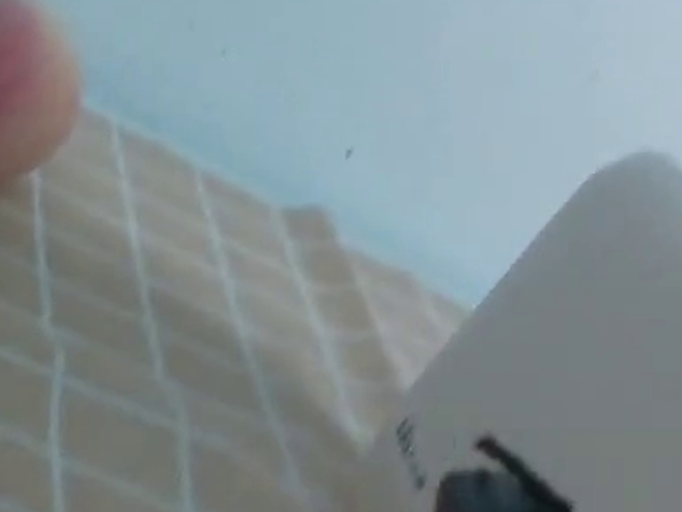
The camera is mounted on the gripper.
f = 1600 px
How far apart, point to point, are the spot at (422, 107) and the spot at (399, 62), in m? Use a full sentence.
The straight-line distance between the spot at (422, 107) and the spot at (399, 62) is 0.029 metres.
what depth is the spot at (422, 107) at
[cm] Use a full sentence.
Seen from the camera, the spot at (422, 107) lies at a depth of 81.0 centimetres.
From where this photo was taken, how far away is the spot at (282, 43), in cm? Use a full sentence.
The camera is separated from the spot at (282, 43) by 77.6 centimetres.
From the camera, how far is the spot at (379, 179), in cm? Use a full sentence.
From the viewpoint of this photo, the spot at (379, 179) is 82.7 centimetres away.
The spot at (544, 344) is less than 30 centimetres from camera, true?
no
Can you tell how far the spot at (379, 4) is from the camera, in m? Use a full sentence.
Along the camera's viewing axis, the spot at (379, 4) is 0.774 metres out.
